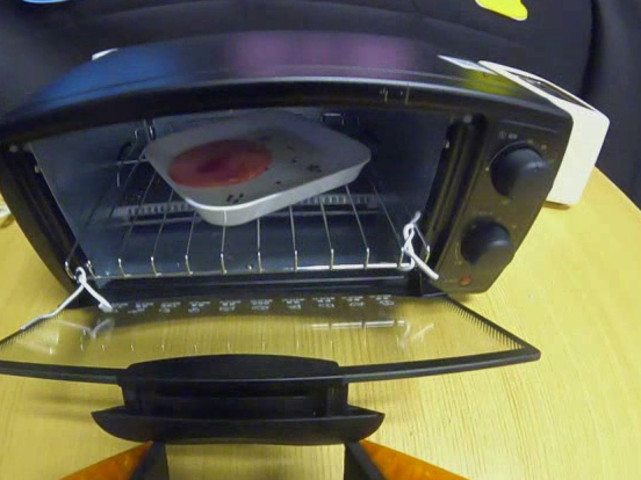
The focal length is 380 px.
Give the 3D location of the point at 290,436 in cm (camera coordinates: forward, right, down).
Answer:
(12.3, -0.9, 8.3)

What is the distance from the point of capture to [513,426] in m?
0.211

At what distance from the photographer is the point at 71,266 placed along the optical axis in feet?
0.736

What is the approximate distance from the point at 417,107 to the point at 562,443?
269 millimetres

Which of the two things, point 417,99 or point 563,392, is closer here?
point 417,99

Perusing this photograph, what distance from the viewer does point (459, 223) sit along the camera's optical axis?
224mm

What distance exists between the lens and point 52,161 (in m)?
0.188

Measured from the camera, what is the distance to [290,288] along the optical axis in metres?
0.260

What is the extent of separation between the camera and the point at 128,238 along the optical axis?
271mm

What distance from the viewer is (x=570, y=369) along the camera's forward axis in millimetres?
250

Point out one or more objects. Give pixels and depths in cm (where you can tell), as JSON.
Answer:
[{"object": "toaster oven", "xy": [269, 171], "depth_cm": 28.3}, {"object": "door handle", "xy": [236, 406]}, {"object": "wire rack", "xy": [224, 234]}]

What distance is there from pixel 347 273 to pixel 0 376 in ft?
0.952

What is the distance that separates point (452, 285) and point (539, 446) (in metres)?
0.152

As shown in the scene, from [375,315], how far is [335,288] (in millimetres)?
44

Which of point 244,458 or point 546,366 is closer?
point 244,458

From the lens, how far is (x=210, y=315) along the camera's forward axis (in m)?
0.265

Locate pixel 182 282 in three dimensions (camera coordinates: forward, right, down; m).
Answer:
(0.257, -0.098, 0.033)
